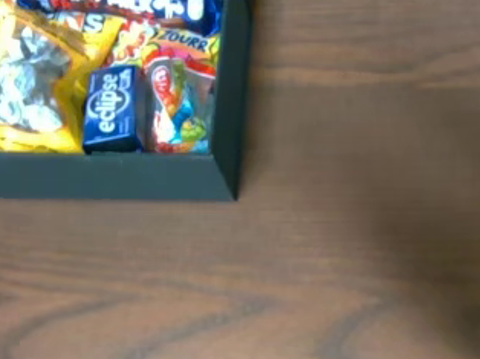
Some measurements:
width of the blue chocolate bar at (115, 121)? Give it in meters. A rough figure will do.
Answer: About 0.04 m
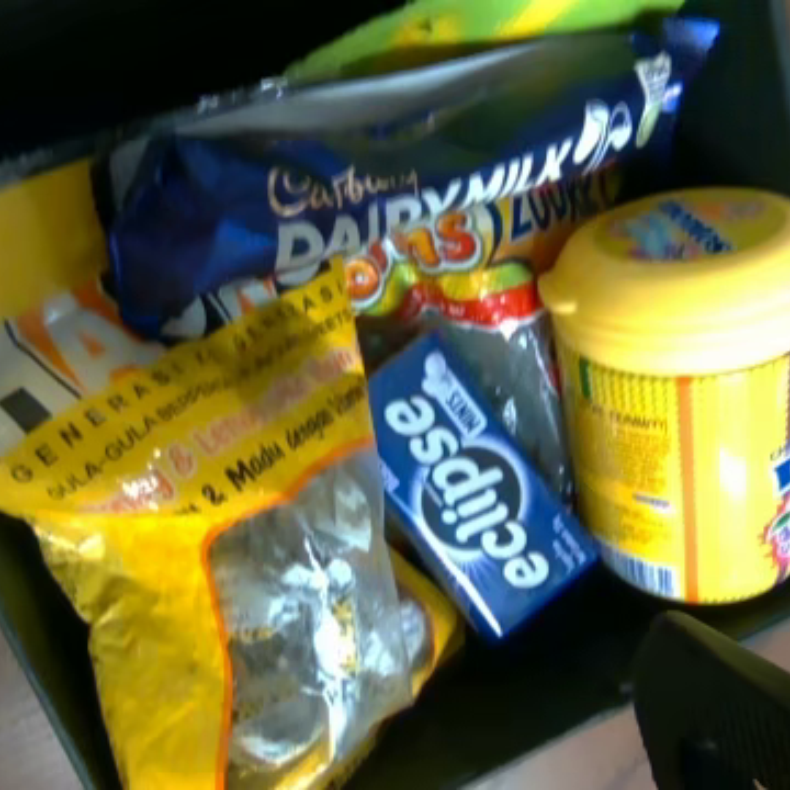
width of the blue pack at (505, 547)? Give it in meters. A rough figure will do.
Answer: About 0.04 m
